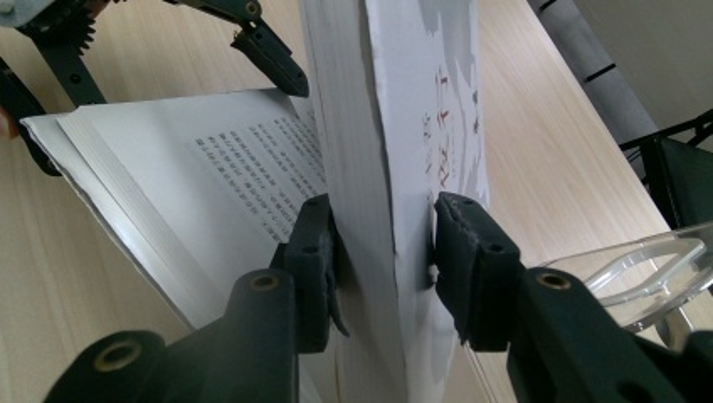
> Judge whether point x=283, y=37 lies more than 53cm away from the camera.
no
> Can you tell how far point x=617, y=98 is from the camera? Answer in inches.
57.5in
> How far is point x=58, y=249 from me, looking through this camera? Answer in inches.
7.6in
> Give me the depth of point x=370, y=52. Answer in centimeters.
7.0cm
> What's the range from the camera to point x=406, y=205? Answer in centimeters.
8.4cm
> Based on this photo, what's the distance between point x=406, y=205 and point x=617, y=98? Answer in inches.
69.9in
